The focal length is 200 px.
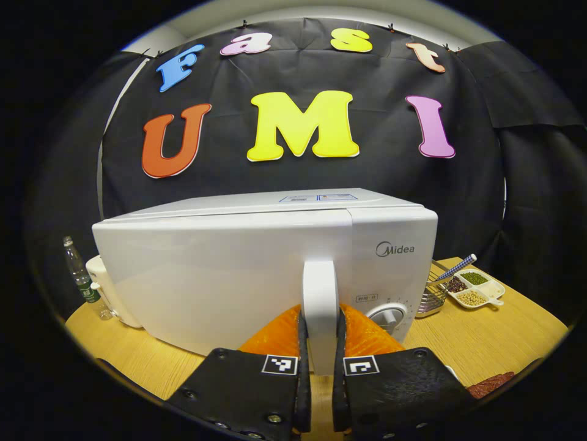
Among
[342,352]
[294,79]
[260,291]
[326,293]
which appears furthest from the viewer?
[294,79]

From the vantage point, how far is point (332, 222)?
11.7 centimetres

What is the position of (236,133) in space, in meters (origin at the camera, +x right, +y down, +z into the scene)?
(-0.191, -0.309, 0.552)

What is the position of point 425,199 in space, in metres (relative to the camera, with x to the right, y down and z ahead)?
(0.426, -0.079, 0.531)

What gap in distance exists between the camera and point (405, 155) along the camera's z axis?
516 mm

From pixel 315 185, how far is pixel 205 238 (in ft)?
1.564

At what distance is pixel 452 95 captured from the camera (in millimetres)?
422

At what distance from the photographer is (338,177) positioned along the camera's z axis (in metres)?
0.559

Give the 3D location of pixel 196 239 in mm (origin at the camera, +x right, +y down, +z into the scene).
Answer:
(-71, 15, 129)

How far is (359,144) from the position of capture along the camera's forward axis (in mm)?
541

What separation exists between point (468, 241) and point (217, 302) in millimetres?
821

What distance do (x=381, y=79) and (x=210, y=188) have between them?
74.5 cm

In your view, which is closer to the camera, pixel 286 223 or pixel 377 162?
pixel 286 223

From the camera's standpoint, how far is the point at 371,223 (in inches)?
4.52

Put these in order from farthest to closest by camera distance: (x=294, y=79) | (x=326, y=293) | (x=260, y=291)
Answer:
(x=294, y=79) → (x=260, y=291) → (x=326, y=293)

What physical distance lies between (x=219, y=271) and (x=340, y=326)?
0.092 meters

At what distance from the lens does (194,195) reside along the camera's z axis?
1.868 ft

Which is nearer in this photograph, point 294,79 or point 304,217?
point 304,217

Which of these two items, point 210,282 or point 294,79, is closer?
point 210,282

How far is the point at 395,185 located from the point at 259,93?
0.577 metres

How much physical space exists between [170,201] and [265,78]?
1.880 ft

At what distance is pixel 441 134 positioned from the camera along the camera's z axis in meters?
0.477

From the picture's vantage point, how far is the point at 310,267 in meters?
0.119
